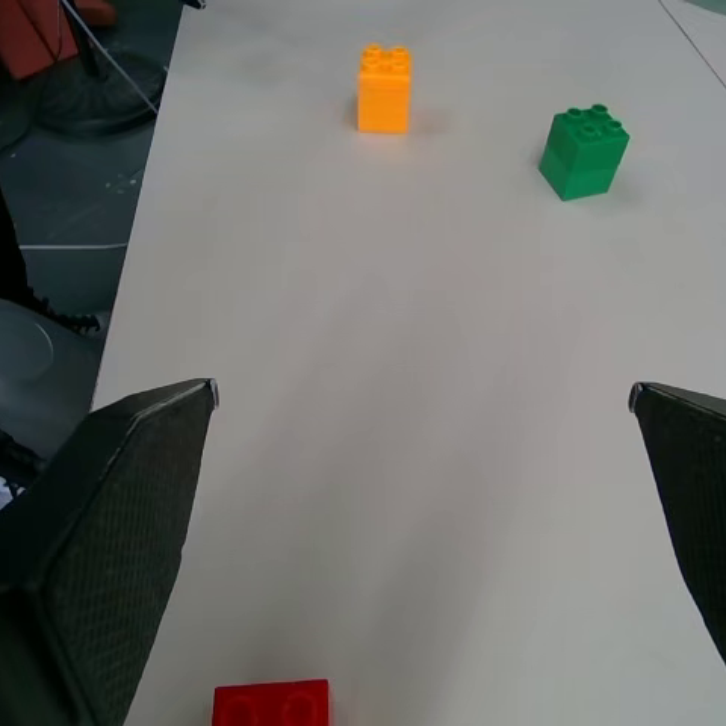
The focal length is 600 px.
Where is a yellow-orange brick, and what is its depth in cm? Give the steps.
Pixel: (384, 68)
Endpoints: (383, 132), (386, 51)
Size in pixels = √((386 - 383)² + (132 - 51)²) = 81 px
Actual size ≈ 4.5 cm
Distance from the camera = focal length × actual size / size in pixels = 600 × 4.5 / 81 = 33.3 cm
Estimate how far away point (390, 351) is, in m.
0.266
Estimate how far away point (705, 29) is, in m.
0.483
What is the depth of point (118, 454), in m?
0.067
